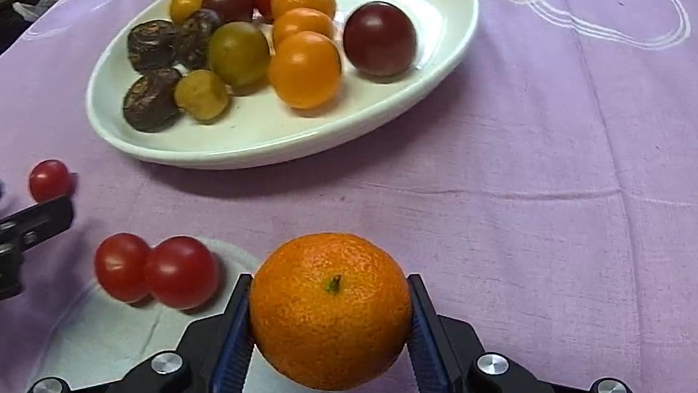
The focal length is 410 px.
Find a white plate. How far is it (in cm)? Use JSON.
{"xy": [450, 6], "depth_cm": 23.6}
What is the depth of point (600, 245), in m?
0.146
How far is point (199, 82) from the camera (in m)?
0.209
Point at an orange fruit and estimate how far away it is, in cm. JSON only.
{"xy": [330, 300], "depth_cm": 9.5}
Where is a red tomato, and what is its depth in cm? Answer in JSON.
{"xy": [181, 267], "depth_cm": 14.9}
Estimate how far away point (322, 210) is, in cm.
18.3
